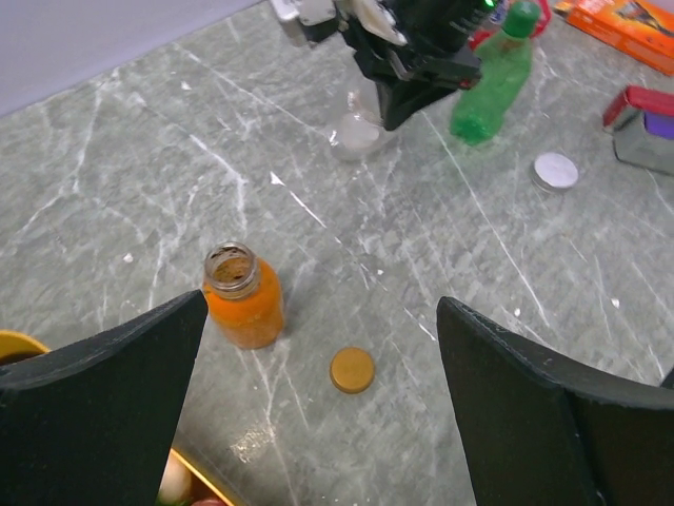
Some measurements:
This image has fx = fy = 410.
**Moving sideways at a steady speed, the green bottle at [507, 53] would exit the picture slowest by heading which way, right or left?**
Left

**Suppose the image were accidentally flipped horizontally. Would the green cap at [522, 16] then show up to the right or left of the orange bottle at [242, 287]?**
Left

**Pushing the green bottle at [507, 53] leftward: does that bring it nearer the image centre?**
Yes

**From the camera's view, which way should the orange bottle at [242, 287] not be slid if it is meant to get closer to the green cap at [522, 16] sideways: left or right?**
Left

